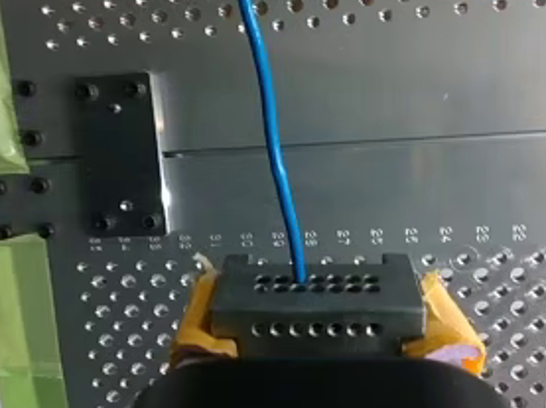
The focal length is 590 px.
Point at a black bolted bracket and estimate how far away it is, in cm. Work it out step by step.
Pixel: (113, 105)
Edges: (109, 76), (129, 235)
Size in the image = sqrt((129 - 109)^2 + (235 - 76)^2) = 160 px
Real size ≈ 9.7 cm
Depth = focal length * real size / size in the image = 590 * 9.7 / 160 = 35.8 cm
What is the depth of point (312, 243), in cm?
35.9
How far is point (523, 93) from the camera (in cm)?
32.4
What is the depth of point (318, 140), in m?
0.346
